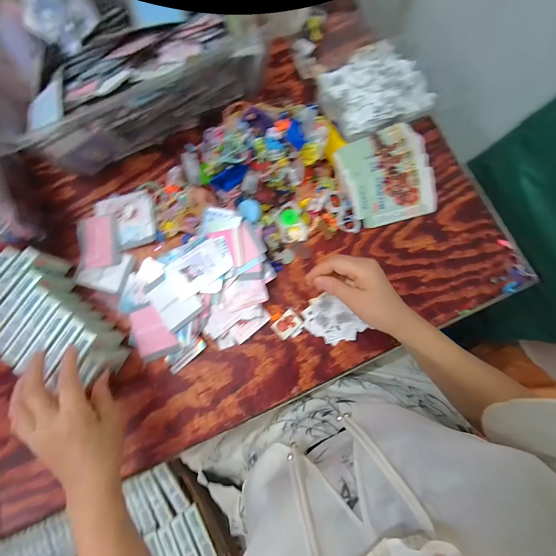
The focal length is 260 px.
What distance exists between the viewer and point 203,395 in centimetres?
39.0

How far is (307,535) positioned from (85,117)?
0.535 m

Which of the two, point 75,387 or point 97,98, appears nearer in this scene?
point 75,387

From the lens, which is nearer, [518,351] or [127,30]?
[127,30]

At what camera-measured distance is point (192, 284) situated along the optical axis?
398 mm

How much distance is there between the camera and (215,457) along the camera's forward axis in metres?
0.439

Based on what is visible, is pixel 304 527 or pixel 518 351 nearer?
pixel 304 527

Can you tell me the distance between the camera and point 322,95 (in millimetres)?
452

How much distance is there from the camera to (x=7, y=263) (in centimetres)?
36.1

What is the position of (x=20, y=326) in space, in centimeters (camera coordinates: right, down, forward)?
(-34.0, 6.4, 34.0)

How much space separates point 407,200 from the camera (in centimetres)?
43.2

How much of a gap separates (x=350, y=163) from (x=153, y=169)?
1.130 feet

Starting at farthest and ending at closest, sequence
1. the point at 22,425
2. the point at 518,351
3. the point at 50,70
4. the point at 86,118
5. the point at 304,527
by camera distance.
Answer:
the point at 518,351 > the point at 50,70 > the point at 86,118 > the point at 22,425 > the point at 304,527

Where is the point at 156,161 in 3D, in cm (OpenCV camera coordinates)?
(-21.8, -21.0, 46.4)

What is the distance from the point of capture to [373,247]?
1.419ft

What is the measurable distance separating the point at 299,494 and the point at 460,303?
374 mm

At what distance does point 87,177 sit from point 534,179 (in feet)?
2.812

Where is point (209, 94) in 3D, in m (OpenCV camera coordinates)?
(-0.116, -0.312, 0.438)

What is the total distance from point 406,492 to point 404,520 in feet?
0.052

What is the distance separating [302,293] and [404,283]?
17.1cm

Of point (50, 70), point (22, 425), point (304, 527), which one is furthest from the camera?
point (50, 70)

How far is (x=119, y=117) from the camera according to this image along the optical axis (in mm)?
386

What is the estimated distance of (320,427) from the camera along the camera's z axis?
324 mm
